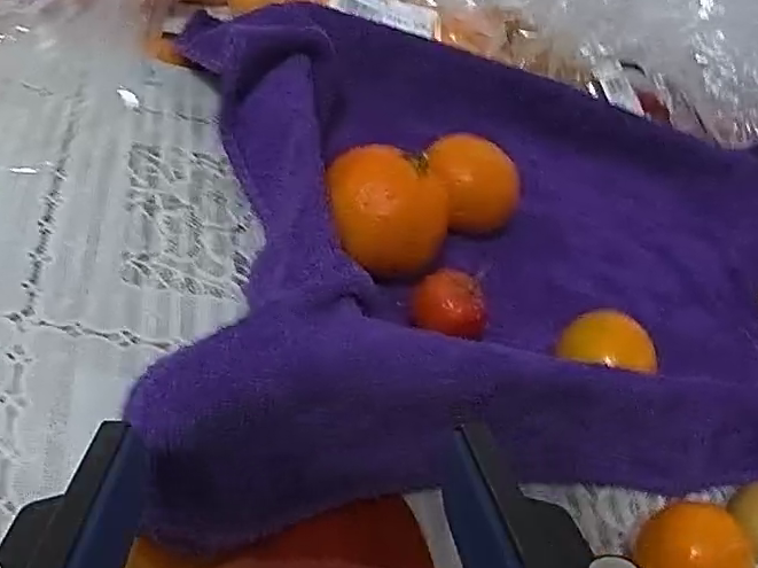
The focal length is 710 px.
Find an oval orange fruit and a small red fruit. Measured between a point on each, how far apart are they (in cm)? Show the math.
Oval orange fruit: at (479, 174), depth ≈ 25.3 cm
Small red fruit: at (448, 304), depth ≈ 20.4 cm
Difference across the image ≈ 5.0 cm
Depth difference = 25.3 − 20.4 = 4.9 cm
Straight-line distance = √(difference across the image² + depth difference²) = √(5.0² + 4.9²) = 7.0 cm
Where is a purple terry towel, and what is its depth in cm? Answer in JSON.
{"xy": [314, 403], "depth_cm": 15.0}
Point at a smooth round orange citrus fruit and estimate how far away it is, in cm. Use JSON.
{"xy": [690, 543], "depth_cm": 15.3}
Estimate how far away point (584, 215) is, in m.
0.313
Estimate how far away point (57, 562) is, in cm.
7.8
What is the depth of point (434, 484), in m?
0.176
